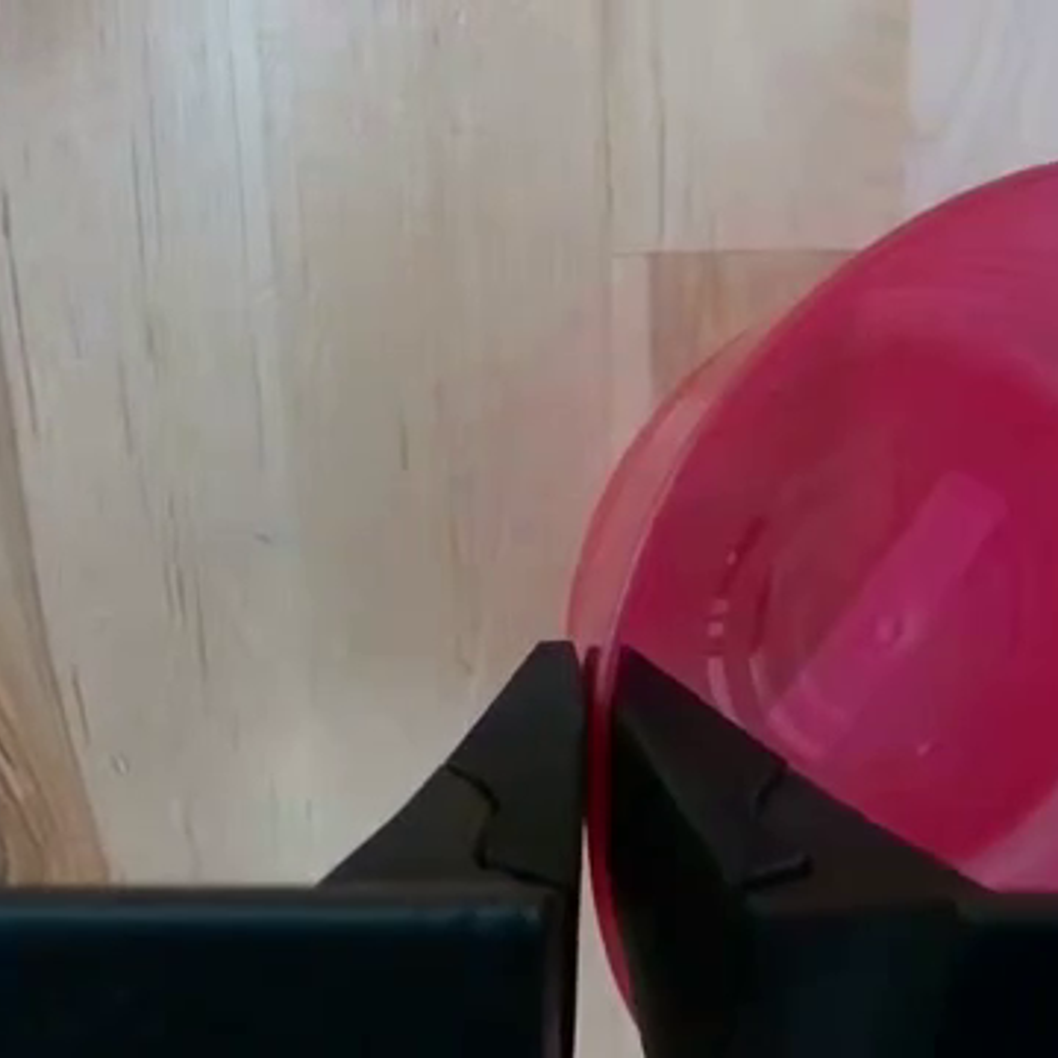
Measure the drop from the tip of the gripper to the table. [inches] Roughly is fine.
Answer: 1 inch.
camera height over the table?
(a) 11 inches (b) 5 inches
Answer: (b)
